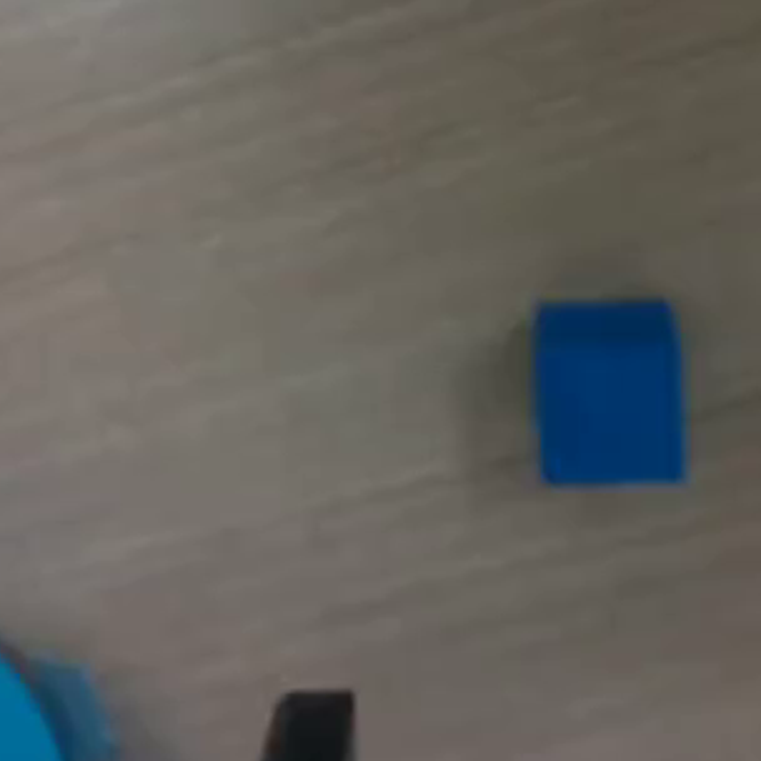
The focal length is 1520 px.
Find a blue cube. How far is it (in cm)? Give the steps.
Pixel: (612, 394)
Opposite edges: (538, 395), (683, 390)
Size in the image = sqrt((683 - 538)^2 + (395 - 390)^2) = 145 px
Actual size: about 2.5 cm
Depth = focal length * actual size / size in the image = 1520 * 2.5 / 145 = 26.2 cm
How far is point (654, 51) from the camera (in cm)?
27.4
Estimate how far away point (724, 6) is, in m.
0.272
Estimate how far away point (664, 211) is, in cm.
28.0
